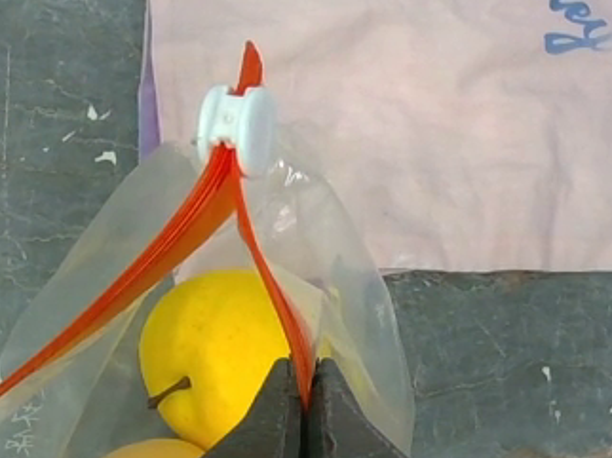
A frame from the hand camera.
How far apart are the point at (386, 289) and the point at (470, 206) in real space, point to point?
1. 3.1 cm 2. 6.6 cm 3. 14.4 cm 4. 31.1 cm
2
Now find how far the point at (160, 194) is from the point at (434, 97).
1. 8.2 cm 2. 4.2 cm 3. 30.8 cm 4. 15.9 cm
4
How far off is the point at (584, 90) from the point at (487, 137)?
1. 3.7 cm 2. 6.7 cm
2
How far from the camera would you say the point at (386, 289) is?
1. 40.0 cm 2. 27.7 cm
1
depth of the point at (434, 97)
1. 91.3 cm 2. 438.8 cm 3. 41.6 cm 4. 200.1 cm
3
